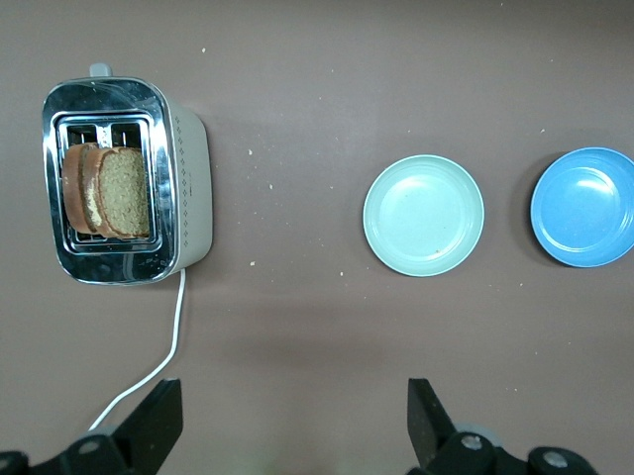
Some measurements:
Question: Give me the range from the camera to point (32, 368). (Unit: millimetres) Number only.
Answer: 668

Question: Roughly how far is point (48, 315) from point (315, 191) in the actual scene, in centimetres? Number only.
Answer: 50.9

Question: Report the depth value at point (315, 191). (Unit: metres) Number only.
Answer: 0.641

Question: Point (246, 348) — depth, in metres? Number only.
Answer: 0.669

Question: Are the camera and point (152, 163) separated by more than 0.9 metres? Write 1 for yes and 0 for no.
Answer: 0

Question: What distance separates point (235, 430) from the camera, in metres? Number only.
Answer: 0.686

